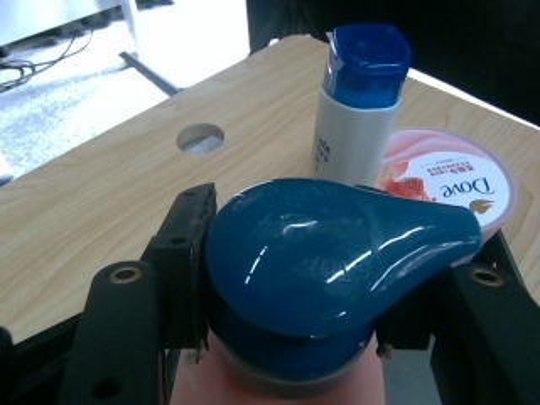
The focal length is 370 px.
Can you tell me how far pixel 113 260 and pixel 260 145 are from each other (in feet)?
0.582

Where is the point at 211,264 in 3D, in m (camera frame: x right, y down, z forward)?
(-0.012, 0.012, 0.073)

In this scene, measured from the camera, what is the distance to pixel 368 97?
160mm

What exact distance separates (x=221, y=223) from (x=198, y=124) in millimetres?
337

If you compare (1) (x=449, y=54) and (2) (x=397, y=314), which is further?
(1) (x=449, y=54)

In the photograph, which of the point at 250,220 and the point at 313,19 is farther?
the point at 313,19

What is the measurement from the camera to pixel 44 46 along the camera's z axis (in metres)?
1.753

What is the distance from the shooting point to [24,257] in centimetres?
28.4

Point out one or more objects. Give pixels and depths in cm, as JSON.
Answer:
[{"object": "blue teardrop cap", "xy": [331, 253], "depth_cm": 7.1}, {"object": "pink tub", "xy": [451, 179], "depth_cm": 24.1}, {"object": "blue lid", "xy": [368, 70], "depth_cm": 15.3}]

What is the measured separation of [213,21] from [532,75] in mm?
1451

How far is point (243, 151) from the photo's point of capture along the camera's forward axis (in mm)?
367

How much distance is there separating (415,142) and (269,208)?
0.715 feet

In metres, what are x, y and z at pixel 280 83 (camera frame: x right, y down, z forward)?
(0.013, -0.144, 0.445)

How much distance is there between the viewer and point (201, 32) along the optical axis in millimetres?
1812

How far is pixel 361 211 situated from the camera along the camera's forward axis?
77 millimetres

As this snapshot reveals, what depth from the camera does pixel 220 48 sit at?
1709 mm

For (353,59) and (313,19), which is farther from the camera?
(313,19)

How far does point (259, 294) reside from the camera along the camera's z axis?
0.068 meters
